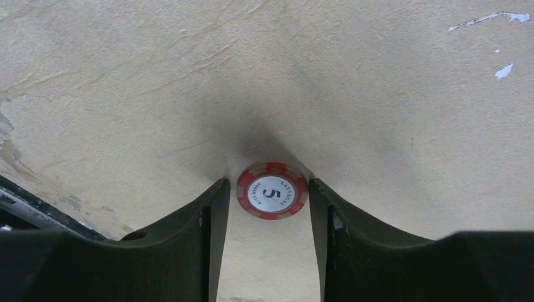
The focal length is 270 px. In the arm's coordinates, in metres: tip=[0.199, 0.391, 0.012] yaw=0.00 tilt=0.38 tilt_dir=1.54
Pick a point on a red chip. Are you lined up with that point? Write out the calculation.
Red chip: pixel (271, 182)
Where the gripper would land: (269, 183)
Error right in the image ≈ 0.002 m
Error up in the image ≈ 0.004 m
Image right, in the arm's axes = (cos(yaw), sin(yaw)) = (cos(0.00), sin(0.00)) = (1.000, 0.000)
Image up, in the arm's axes = (-sin(yaw), cos(yaw)) = (0.000, 1.000)
Move = error right × image right + error up × image up = 0.002 × (1.000, 0.000) + 0.004 × (0.000, 1.000) = (0.002, 0.004) m
New position = tip + move = (0.199, 0.391) + (0.002, 0.004) = (0.201, 0.395) m
Distance to move = √(0.002² + 0.004²) = 0.004 m
Lined up (within 0.02 m)? 0.004 < 0.02, so yes
